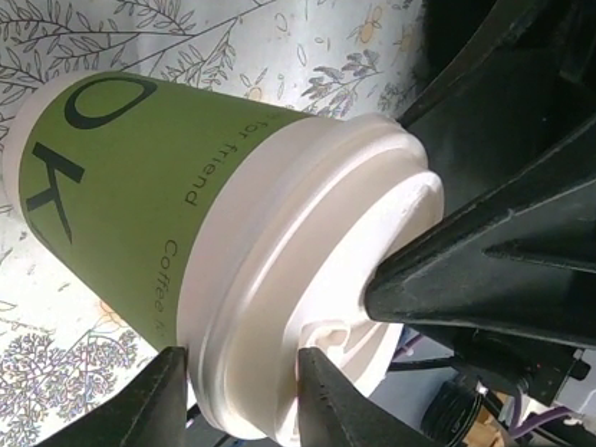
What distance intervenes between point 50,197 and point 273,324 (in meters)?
0.083

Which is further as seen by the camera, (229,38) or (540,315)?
(229,38)

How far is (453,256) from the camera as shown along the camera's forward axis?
15.8 cm

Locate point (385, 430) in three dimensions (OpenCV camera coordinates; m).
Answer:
(0.013, 0.031, 0.091)

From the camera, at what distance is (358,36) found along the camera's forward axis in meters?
0.334

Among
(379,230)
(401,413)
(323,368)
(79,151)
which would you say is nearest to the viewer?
(323,368)

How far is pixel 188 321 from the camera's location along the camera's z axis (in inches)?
5.18

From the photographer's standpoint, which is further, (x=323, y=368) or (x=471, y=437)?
(x=471, y=437)

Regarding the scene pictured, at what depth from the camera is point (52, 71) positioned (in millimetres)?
196

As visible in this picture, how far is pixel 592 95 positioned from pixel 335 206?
11.3 cm

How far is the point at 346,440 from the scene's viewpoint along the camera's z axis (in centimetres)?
8.5

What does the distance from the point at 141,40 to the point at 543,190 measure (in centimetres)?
14.5

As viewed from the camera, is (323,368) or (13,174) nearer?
(323,368)

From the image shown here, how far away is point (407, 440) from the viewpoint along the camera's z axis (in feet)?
0.283

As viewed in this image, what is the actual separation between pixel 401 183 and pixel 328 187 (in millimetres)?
20

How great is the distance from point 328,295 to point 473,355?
355 mm

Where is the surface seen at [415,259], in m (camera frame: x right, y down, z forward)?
(0.029, 0.009, 0.158)

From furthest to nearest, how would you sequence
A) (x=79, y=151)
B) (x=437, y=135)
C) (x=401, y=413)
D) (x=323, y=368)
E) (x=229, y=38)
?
(x=401, y=413)
(x=229, y=38)
(x=437, y=135)
(x=79, y=151)
(x=323, y=368)

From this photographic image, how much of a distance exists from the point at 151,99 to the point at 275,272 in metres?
0.071

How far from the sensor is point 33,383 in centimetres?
23.9

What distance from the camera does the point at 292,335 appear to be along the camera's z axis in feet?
0.427

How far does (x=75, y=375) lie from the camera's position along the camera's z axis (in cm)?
25.7

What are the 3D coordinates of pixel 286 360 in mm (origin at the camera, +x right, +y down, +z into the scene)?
(-3, 30, 132)
